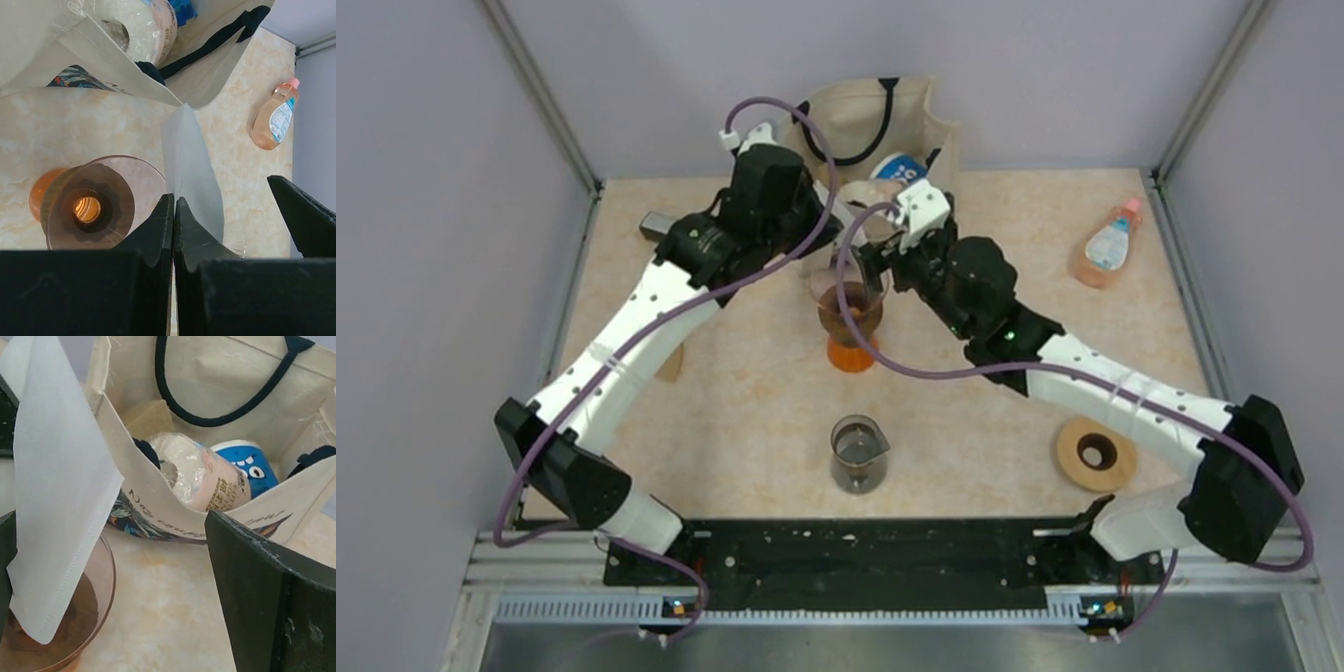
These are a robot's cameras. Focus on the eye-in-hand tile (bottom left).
**Question:** How far away along the pointing direction is the dripper at x=92, y=604 from the gripper fingertips? Reply in plain English.
**Answer:** The dripper at x=92, y=604: 0.5 inches.

**Question:** distance left right from fingers to the dripper at x=92, y=604? Reply in plain English.
**Answer:** I'd say 0.9 inches to the left.

**Question:** Estimate the left/right move needed to align the gripper with the filter at x=52, y=512. Reply in plain English.
**Answer:** Looks like 1.1 inches to the left.

